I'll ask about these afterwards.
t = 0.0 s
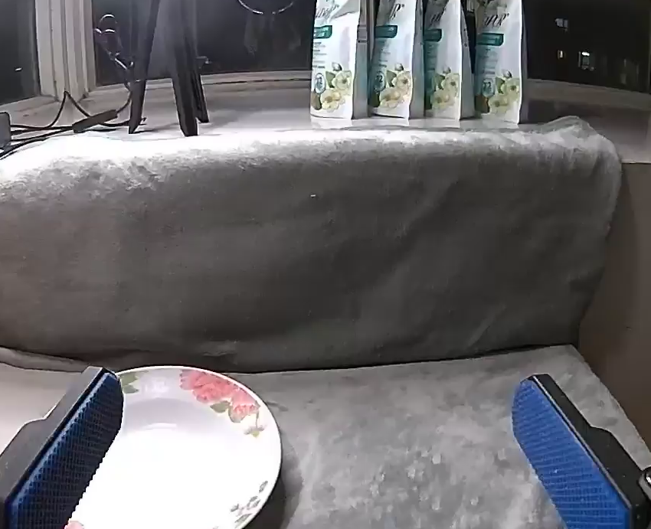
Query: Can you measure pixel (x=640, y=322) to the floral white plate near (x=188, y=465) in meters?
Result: Looks like 0.453 metres.
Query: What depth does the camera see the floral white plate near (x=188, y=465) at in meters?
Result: Estimated at 0.294 metres.
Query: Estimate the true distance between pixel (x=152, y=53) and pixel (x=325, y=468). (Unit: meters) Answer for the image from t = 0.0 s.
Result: That's roughly 0.397 metres.
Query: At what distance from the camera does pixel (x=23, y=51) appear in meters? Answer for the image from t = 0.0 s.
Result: 0.852 metres from the camera.
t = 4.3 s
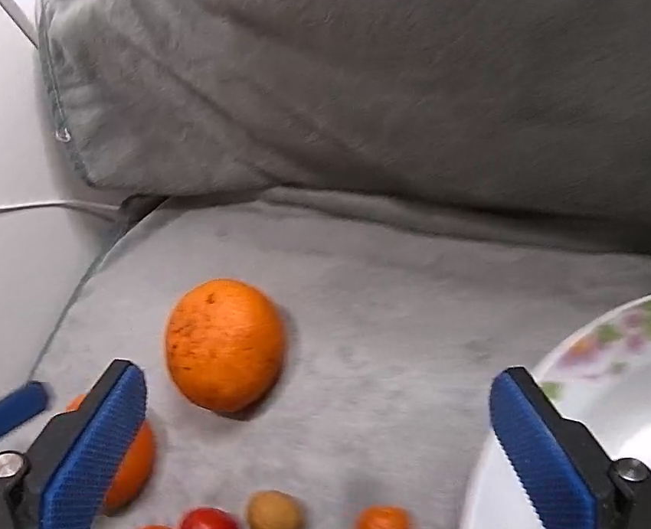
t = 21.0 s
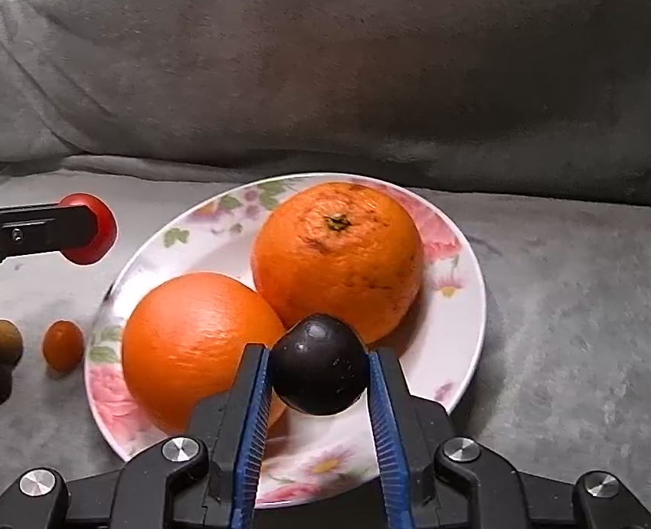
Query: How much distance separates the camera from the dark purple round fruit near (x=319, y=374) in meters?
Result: It's about 0.113 metres away.
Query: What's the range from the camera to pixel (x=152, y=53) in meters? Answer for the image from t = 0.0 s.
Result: Pixel (x=152, y=53) sits about 0.405 metres away.
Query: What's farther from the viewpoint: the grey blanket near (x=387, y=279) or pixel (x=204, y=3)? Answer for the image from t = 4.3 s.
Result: Farther: the grey blanket near (x=387, y=279)
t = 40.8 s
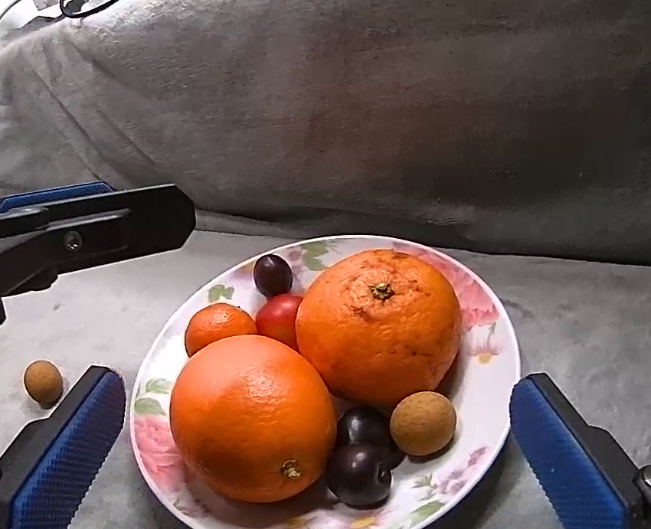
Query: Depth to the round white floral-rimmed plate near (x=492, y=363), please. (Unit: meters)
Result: Roughly 0.190 metres.
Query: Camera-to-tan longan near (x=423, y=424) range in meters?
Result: About 0.167 metres from the camera.
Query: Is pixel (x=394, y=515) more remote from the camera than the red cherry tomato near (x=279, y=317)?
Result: No.
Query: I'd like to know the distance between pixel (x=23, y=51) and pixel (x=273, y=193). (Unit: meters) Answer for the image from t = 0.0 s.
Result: roughly 0.950 metres
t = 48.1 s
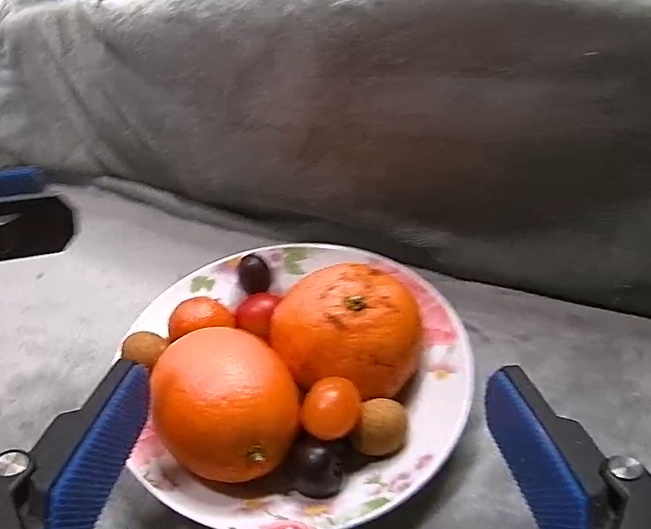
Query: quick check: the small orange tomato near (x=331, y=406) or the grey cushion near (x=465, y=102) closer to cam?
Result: The small orange tomato is closer to the camera.
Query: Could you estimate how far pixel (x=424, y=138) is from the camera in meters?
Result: It's roughly 0.251 metres from the lens.
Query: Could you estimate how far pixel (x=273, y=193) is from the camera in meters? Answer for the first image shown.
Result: 0.336 metres, roughly.
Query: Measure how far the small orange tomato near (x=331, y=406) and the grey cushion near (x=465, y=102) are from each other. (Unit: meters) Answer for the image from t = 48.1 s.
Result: roughly 0.165 metres
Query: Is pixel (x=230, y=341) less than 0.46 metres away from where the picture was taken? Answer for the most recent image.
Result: Yes.
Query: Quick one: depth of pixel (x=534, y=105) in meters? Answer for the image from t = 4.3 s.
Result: Somewhere near 0.158 metres.
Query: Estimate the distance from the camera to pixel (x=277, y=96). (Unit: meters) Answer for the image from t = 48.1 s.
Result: Somewhere near 0.270 metres.
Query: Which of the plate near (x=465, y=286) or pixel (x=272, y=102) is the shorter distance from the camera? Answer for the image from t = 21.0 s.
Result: The plate near (x=465, y=286) is nearer the lens.
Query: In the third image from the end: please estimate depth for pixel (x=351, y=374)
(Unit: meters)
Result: About 0.115 metres from the camera.
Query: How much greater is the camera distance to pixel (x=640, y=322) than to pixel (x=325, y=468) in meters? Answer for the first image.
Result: About 0.119 metres.
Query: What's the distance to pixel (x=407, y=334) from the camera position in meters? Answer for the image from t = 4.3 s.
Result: Somewhere near 0.240 metres.
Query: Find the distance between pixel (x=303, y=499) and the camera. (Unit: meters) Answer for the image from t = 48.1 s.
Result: The camera is 0.176 metres from pixel (x=303, y=499).
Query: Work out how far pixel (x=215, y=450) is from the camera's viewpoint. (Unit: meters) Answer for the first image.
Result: 0.303 metres from the camera.
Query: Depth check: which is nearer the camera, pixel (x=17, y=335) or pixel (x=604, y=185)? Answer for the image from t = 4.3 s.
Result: It's pixel (x=604, y=185).
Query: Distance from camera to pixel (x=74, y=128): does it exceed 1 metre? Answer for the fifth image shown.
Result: No.
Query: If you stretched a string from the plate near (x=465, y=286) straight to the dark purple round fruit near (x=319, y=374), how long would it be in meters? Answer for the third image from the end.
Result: Just about 0.095 metres.
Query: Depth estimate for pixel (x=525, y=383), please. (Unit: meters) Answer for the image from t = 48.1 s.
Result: I'd estimate 0.099 metres.
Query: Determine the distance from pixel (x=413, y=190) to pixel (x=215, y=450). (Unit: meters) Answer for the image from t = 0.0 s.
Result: It's about 0.235 metres.
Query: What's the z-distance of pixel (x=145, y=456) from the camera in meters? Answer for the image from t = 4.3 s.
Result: Depth: 0.247 metres.
